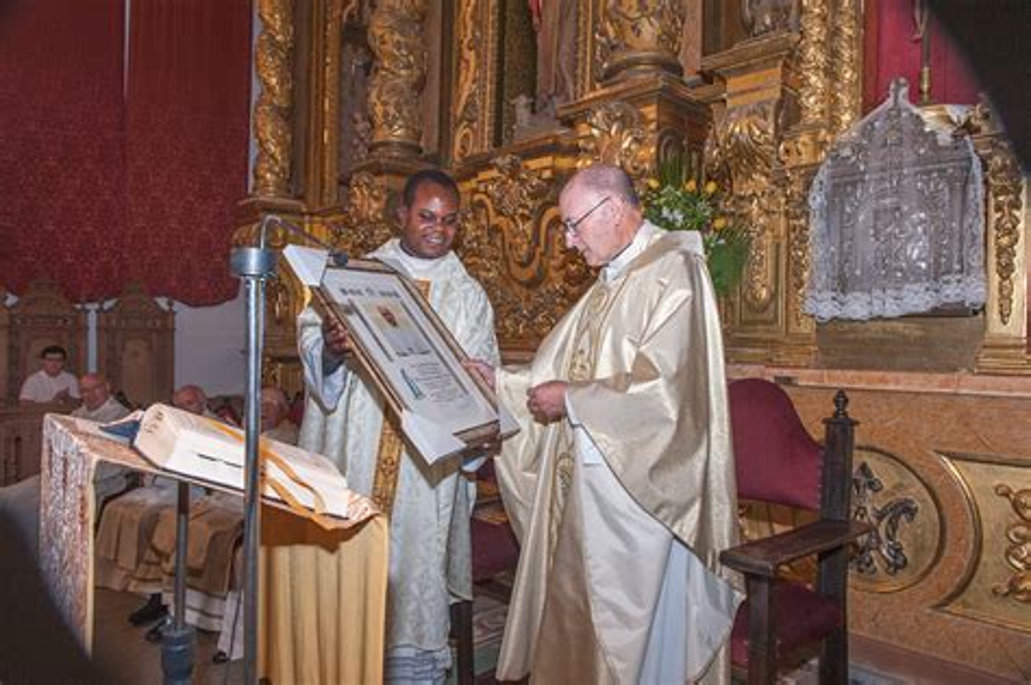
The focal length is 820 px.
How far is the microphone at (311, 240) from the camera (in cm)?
144.4
